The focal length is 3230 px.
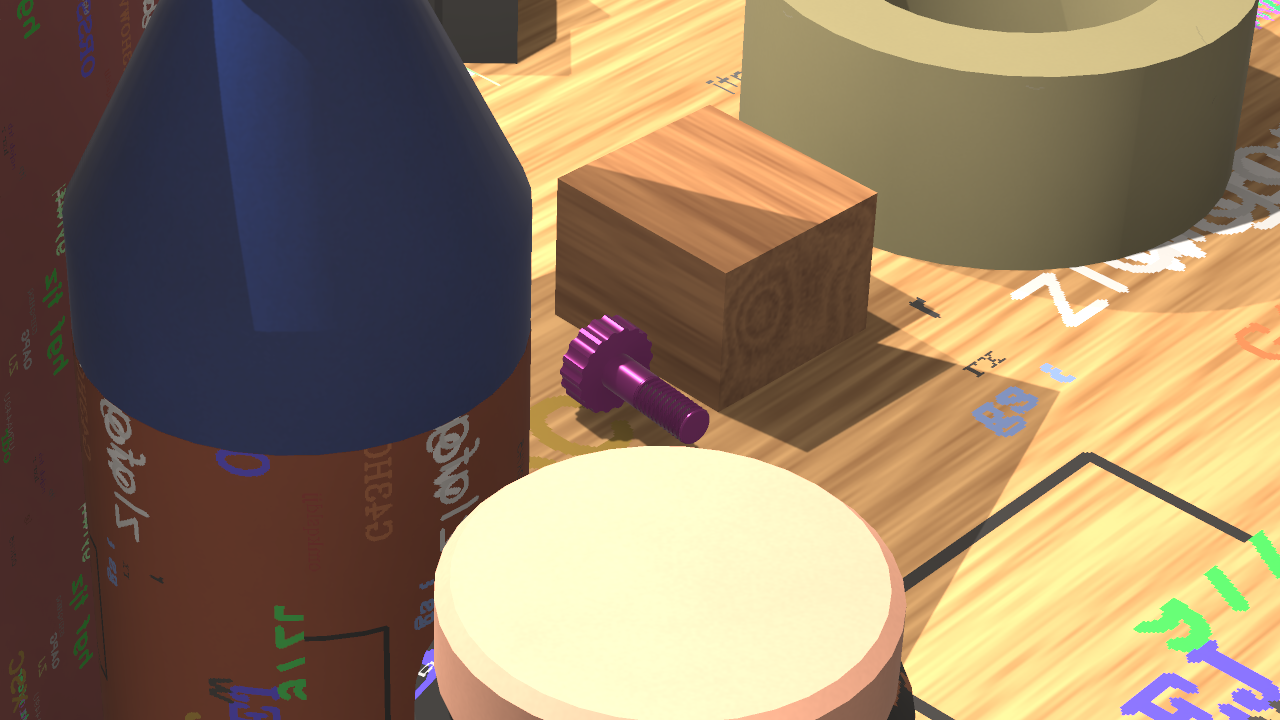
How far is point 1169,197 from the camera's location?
2.299ft

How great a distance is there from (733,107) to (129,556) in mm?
323

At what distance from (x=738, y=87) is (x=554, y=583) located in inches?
14.53

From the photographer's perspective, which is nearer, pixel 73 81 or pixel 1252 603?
pixel 73 81

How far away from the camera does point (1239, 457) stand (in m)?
0.643

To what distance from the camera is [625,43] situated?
77.4cm

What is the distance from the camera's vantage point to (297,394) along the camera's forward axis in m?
0.426

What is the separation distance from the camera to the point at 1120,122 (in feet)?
2.232

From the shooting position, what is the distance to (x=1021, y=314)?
683mm

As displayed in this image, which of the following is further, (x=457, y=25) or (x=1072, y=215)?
(x=457, y=25)

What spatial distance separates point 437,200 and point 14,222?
7.8 centimetres

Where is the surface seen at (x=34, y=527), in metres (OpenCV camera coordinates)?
(-0.094, 0.026, 0.499)

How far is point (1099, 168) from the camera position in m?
0.685

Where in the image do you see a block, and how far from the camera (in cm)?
(716, 253), 63.7 cm

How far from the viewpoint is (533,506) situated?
41.5 cm

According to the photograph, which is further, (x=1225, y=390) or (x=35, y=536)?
(x=1225, y=390)

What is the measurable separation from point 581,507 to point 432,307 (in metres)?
0.034

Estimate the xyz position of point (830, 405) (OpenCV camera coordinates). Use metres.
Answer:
(0.039, 0.009, 0.653)
